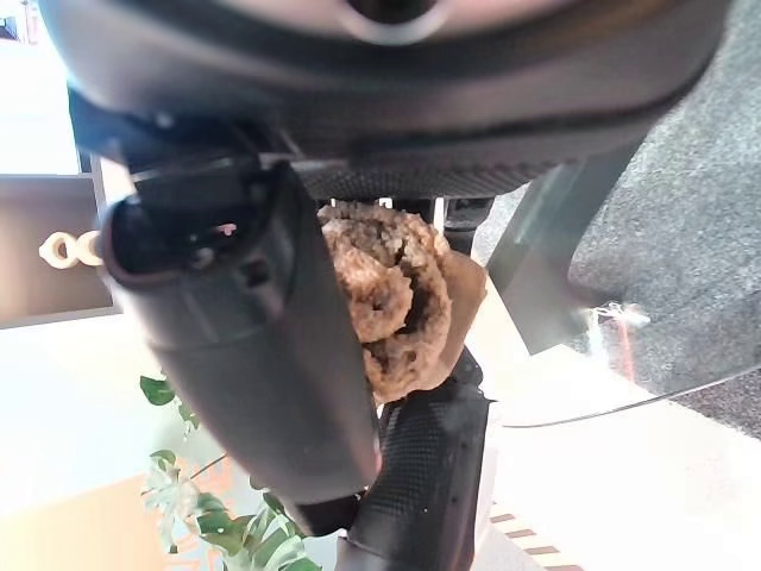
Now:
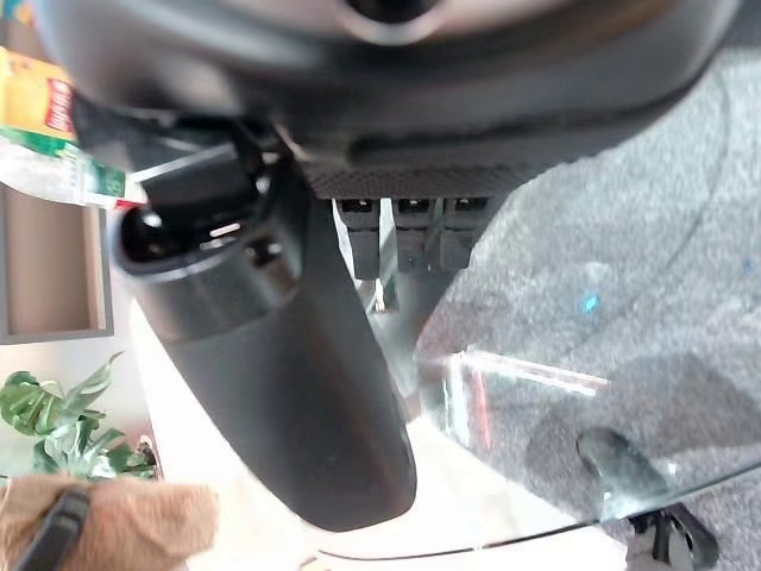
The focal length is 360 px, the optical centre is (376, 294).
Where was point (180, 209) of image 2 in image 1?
on the gripper
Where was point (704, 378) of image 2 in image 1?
out of view
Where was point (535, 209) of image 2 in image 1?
[704, 107]
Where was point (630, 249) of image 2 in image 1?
out of view
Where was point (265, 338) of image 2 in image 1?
on the gripper
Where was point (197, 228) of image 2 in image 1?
on the gripper
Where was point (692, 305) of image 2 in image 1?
out of view
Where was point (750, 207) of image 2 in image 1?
out of view
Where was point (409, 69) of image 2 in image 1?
on the gripper
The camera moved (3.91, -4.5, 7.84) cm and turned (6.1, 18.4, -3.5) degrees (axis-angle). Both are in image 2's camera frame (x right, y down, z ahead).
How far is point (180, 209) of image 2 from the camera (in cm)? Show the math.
Match in image 1: it moves with the camera, so can't triangulate
Estimated depth ≈ 6.0 cm
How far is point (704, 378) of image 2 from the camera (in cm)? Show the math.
Match in image 1: out of view, so can't triangulate
Estimated depth ≈ 45.7 cm
